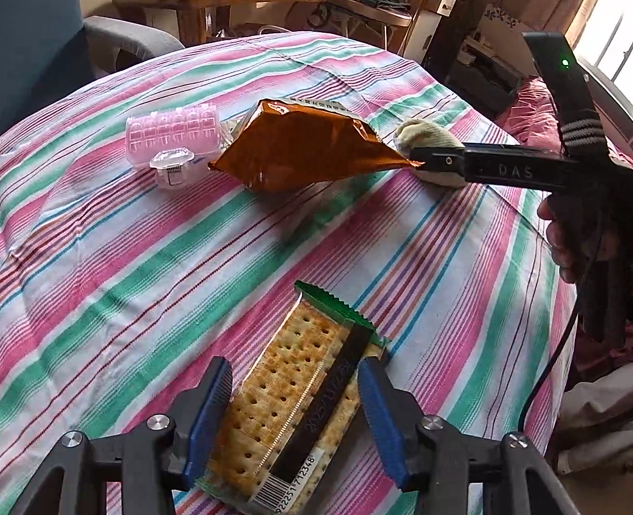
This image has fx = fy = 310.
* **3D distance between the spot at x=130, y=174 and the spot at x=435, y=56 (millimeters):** 2295
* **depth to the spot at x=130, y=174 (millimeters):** 178
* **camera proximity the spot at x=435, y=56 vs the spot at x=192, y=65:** spot at x=192, y=65
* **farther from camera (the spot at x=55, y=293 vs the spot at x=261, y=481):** spot at x=55, y=293
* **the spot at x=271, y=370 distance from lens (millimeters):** 118
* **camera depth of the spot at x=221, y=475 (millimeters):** 89
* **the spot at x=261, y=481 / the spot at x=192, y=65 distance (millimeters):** 378
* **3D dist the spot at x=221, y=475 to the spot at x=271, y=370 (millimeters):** 48
